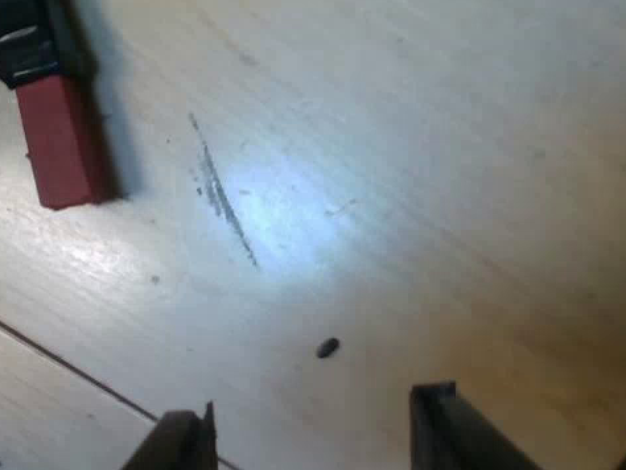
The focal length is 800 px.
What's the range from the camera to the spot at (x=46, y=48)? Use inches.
Approximately 12.0 in
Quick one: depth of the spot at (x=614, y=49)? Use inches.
Approximately 12.2 in
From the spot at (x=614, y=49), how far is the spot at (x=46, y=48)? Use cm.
Approximately 21.2 cm
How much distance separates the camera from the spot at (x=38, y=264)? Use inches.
Approximately 13.1 in
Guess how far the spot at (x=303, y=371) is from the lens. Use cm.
Approximately 32.2 cm
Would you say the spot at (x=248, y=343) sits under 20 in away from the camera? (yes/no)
Yes
